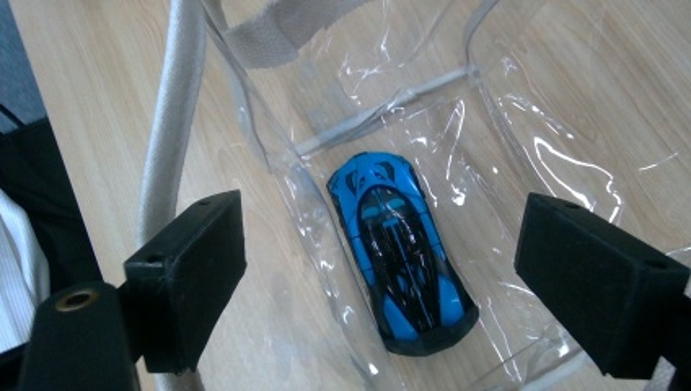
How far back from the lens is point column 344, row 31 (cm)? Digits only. 33.1
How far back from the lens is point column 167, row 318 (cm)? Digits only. 6.3
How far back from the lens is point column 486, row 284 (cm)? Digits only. 27.3
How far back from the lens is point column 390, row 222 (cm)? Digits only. 25.8
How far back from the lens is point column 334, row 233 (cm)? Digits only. 28.5
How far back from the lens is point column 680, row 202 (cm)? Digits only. 28.7
